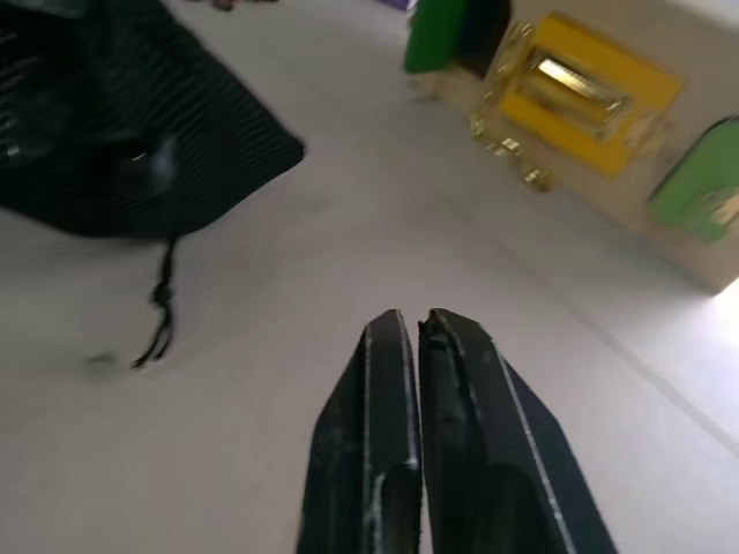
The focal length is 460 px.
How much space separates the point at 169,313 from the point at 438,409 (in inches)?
5.40

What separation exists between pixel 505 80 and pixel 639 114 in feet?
0.29

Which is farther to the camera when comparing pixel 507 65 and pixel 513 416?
pixel 507 65

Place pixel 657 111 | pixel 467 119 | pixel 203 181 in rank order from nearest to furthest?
pixel 203 181, pixel 657 111, pixel 467 119

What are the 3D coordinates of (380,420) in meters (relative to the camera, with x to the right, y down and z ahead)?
(0.002, 0.020, 0.063)

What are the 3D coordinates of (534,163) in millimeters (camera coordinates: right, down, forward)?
(122, -81, 329)

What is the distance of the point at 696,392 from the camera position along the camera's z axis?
0.760ft

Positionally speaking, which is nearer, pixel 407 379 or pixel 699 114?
pixel 407 379

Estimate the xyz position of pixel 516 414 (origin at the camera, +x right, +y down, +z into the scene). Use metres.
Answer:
(0.022, 0.020, 0.064)

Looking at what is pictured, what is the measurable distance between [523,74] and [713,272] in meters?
0.17

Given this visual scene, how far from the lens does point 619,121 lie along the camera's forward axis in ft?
0.90

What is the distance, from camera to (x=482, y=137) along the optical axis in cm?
34.6

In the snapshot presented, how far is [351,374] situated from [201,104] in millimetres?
131

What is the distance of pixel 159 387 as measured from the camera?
158 mm

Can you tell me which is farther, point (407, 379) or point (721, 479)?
point (721, 479)

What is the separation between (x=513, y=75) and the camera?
30.7cm

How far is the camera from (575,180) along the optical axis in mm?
314

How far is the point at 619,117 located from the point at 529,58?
0.224 feet

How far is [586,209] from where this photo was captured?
31.9cm

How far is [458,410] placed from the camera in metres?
0.07

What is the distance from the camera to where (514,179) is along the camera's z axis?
333 mm

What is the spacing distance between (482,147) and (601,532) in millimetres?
333

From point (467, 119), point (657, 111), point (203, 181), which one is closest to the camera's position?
point (203, 181)
